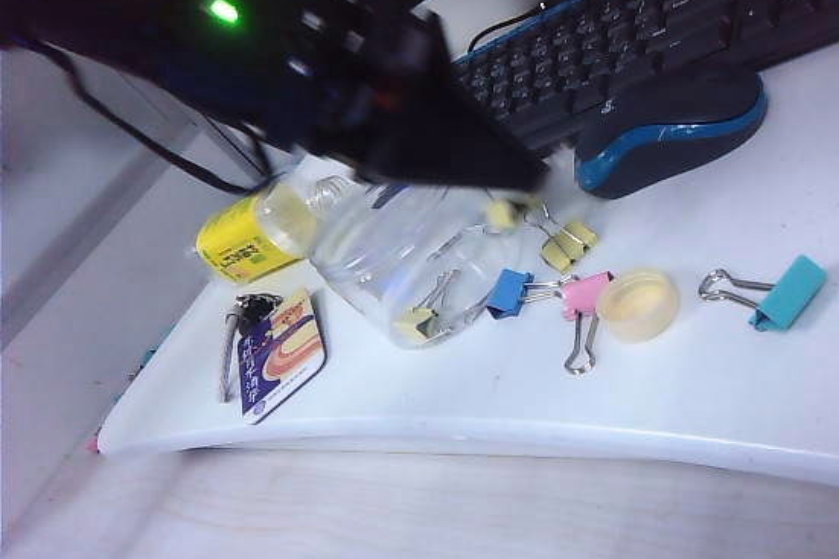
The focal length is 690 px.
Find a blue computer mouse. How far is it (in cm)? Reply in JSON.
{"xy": [675, 122], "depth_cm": 32.1}
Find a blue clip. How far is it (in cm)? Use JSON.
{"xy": [506, 302], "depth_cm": 34.7}
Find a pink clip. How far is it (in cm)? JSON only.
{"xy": [580, 294], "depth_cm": 31.3}
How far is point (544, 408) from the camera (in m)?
0.29
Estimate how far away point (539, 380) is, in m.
0.31
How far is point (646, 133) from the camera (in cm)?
32.8
